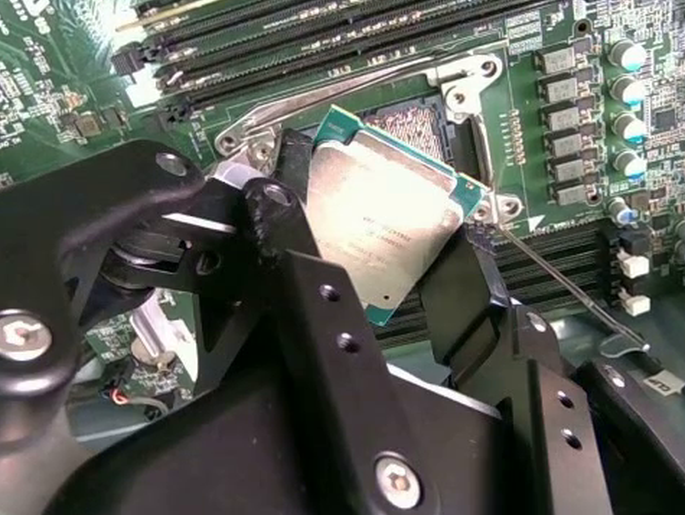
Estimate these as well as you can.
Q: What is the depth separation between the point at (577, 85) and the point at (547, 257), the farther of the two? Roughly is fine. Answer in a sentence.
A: Relative to the camera, the point at (547, 257) is deeper than the point at (577, 85) by 40 mm.
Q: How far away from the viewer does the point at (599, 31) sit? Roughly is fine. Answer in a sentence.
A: From the viewpoint of this photo, the point at (599, 31) is 184 mm away.
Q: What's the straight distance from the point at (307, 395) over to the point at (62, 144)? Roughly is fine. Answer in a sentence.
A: Taking depth into account, the point at (307, 395) and the point at (62, 144) are 171 mm apart.
